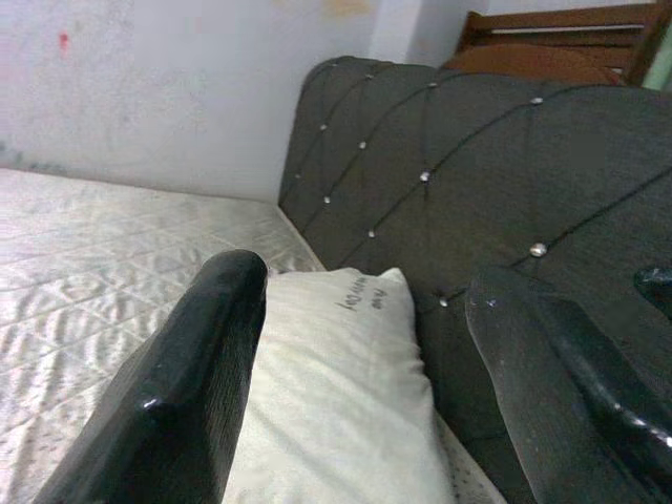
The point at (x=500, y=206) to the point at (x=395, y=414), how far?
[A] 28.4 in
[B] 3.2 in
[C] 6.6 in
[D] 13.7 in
D
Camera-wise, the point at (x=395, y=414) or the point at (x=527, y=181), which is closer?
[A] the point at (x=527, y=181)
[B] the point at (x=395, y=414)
B
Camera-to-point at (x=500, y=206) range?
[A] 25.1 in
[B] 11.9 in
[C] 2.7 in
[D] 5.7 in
A
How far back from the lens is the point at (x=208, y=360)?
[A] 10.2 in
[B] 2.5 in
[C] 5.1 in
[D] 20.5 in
B
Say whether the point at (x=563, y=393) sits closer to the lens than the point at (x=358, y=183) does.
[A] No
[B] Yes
B
